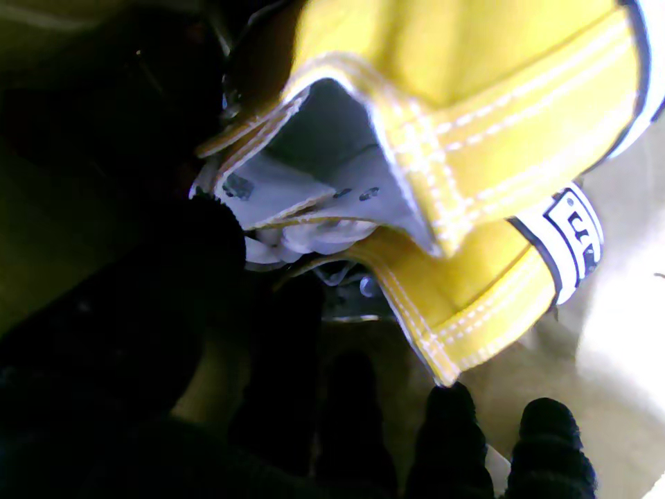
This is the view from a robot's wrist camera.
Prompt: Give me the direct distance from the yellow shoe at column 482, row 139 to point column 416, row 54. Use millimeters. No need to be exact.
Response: 19 millimeters.

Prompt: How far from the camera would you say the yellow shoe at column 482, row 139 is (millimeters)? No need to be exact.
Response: 65 millimeters.

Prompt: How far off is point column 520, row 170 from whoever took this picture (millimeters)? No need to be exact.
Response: 68 millimeters.

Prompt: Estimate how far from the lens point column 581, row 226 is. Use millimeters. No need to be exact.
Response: 123 millimeters.

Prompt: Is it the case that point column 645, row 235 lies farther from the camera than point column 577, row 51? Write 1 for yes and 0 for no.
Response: 1

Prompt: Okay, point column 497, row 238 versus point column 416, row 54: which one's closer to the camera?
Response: Point column 416, row 54.

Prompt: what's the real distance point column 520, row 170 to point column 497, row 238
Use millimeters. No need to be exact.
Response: 59 millimeters.

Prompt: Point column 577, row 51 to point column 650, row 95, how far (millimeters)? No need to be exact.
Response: 22 millimeters.

